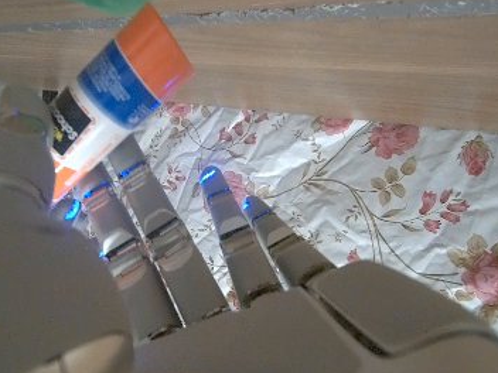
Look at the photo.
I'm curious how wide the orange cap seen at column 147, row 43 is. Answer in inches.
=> 0.6 inches
